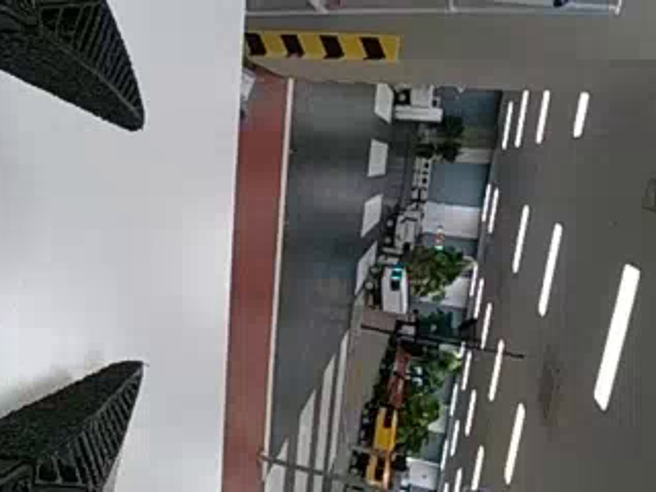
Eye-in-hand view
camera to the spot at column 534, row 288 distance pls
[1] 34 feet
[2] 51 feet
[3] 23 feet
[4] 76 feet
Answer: 3
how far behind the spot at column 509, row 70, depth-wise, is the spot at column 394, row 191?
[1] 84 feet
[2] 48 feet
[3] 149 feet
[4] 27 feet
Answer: 4
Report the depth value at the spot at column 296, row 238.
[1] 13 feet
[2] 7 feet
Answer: 1
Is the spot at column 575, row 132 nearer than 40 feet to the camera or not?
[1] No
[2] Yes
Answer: 2
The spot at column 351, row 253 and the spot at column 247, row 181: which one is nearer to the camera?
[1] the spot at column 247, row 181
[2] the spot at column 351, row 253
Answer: 1
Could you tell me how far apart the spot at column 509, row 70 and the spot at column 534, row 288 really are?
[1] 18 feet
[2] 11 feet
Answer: 1
